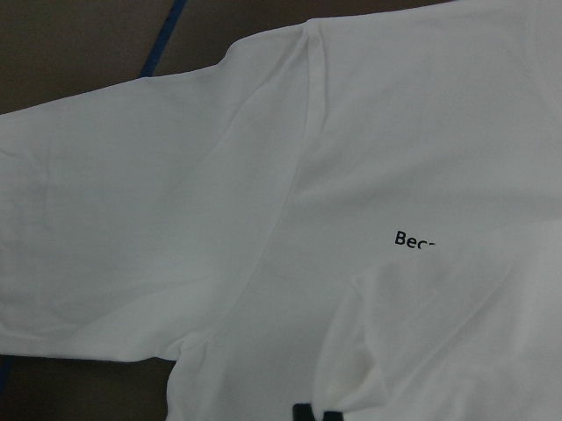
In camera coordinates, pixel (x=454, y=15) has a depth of 291 mm.
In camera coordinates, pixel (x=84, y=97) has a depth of 321 mm.
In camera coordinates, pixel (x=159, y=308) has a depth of 270 mm.
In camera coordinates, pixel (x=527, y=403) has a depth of 225 mm.
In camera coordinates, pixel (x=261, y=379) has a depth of 250 mm.
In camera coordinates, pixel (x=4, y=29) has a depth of 349 mm.
